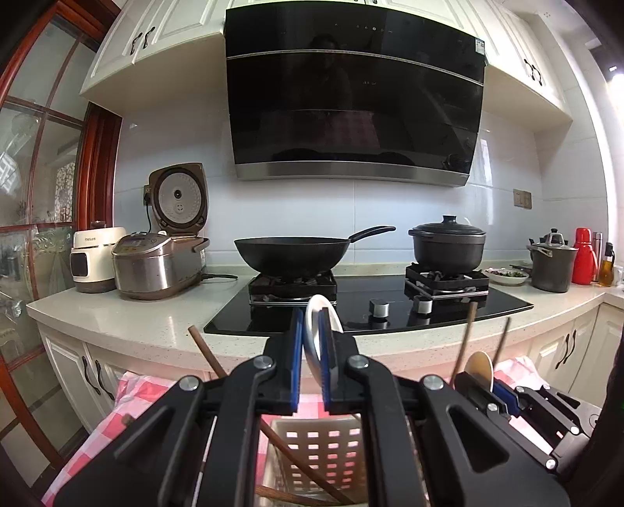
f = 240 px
Prompt: Could you figure out which of the spot at pixel (305, 422) and the spot at pixel (125, 316) is farther away?
Response: the spot at pixel (125, 316)

Prompt: Estimate the distance that separates the spot at pixel (125, 316) and the spot at pixel (415, 134). I need it in cm.
Response: 103.2cm

Prompt: What's the length of the vector from the spot at pixel (305, 422) to the spot at pixel (407, 401) (cm)?
Response: 12.5cm

Prompt: farther from camera: the spot at pixel (433, 221) or the spot at pixel (371, 91)?
Response: the spot at pixel (433, 221)

Prompt: Is the spot at pixel (407, 401) further away from the camera than the spot at pixel (119, 140)? (yes/no)
Response: no

Prompt: Estimate depth: the spot at pixel (415, 134). I need it in cm.
Response: 70.6cm

